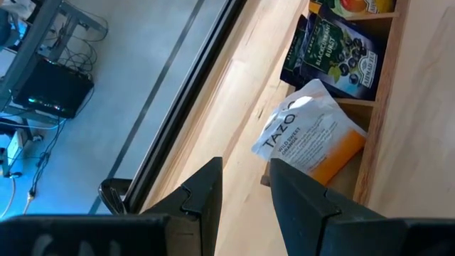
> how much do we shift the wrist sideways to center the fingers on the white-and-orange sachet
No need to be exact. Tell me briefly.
6 cm to the right.
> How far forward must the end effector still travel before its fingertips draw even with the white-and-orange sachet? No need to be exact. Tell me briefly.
8 cm ahead.
